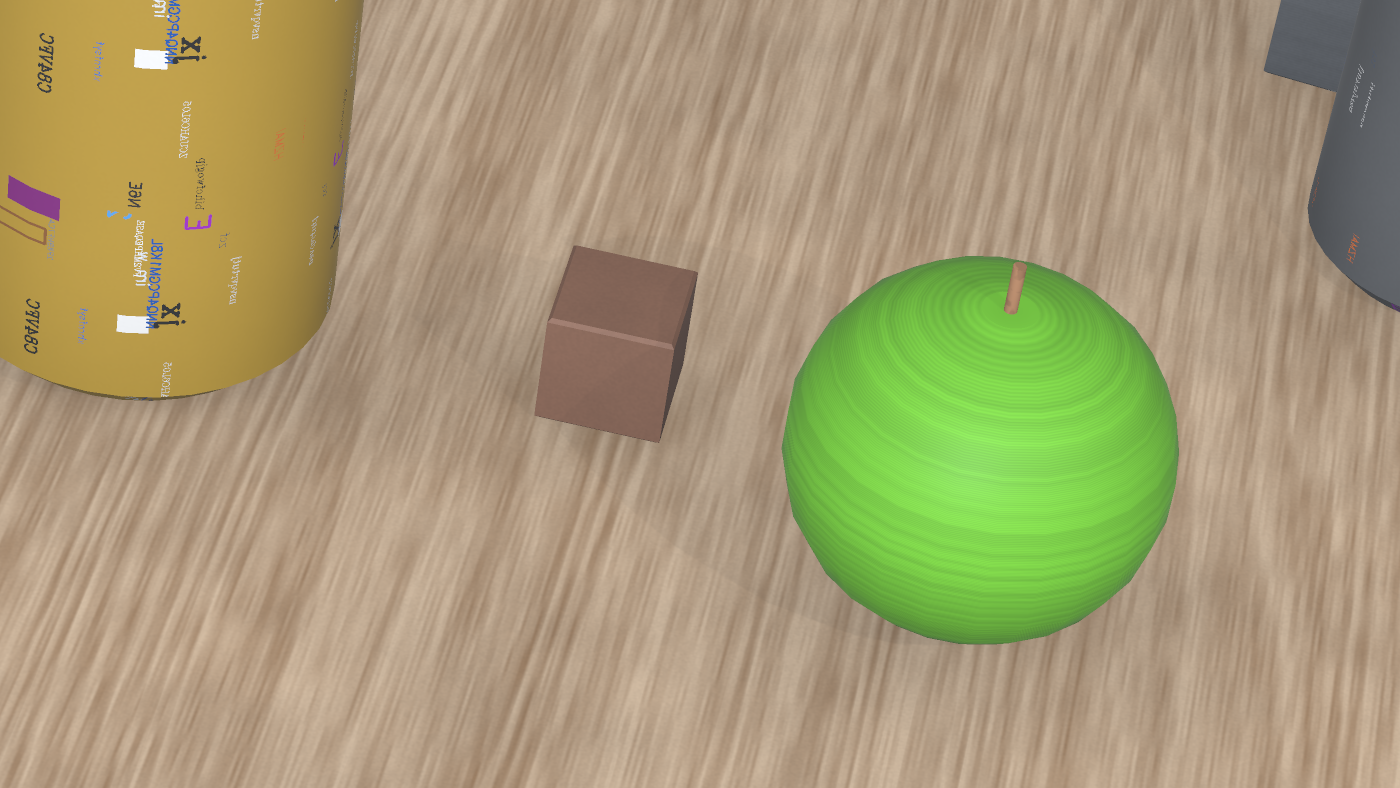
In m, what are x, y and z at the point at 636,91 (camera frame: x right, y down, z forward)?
(-0.013, -0.064, 1.036)

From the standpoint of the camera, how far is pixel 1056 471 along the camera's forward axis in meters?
0.874

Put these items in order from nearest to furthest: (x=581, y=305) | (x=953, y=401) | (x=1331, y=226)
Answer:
(x=953, y=401)
(x=581, y=305)
(x=1331, y=226)

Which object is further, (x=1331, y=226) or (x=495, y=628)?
(x=1331, y=226)

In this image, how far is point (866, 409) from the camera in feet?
2.887

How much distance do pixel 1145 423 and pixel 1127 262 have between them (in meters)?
0.131

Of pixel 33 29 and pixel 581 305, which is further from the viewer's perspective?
pixel 581 305

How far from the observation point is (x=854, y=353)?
34.95 inches

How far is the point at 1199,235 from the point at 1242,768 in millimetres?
159

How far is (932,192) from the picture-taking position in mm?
1022

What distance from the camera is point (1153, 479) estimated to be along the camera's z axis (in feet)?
2.913

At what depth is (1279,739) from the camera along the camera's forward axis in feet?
2.979

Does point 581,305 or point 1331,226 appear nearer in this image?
point 581,305

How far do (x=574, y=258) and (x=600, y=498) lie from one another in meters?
0.049

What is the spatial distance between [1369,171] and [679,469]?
159mm

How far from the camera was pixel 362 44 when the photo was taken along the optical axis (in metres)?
1.036

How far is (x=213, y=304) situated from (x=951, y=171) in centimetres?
18.2

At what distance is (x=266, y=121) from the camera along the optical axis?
2.949ft

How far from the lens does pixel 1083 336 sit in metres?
0.886

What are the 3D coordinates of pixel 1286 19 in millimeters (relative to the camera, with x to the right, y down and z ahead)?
(127, -81, 1060)

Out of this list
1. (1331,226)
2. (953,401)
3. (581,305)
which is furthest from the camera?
(1331,226)

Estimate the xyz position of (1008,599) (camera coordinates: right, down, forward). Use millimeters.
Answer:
(55, 37, 883)

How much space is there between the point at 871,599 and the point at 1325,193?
0.170 metres
